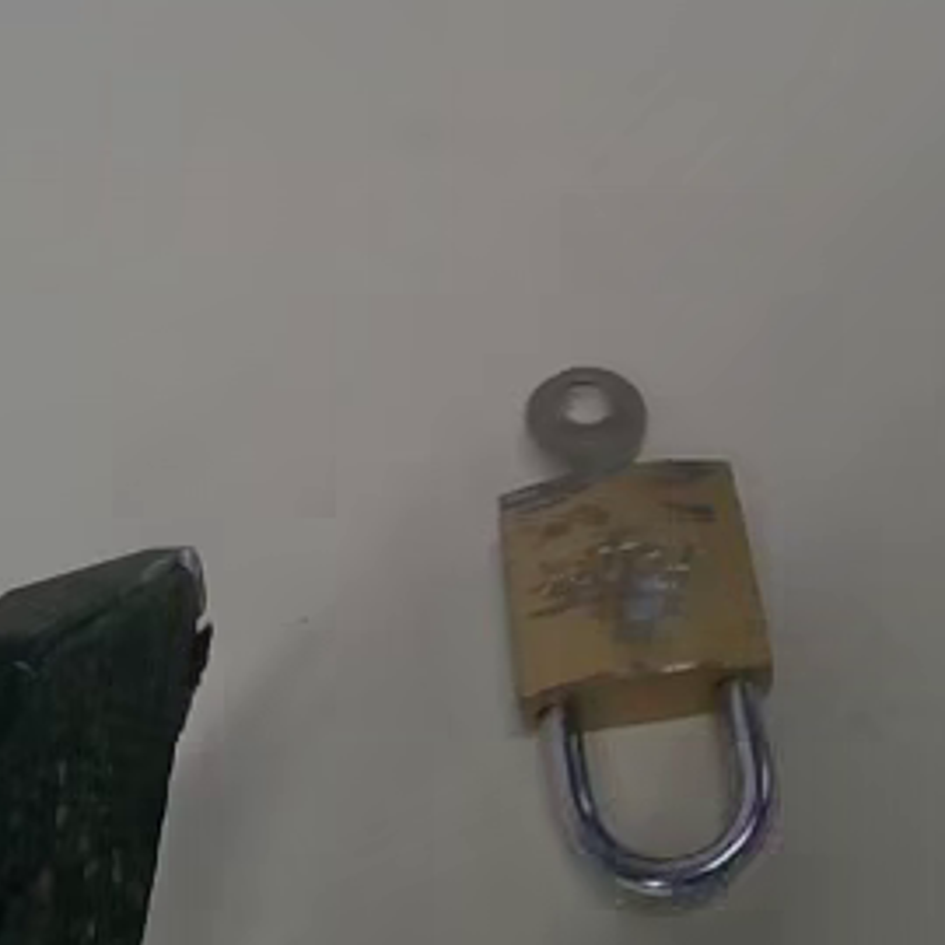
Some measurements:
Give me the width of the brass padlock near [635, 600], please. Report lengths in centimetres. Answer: My estimate is 2.3 centimetres.
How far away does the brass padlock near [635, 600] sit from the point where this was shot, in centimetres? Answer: The brass padlock near [635, 600] sits about 12.6 centimetres away.
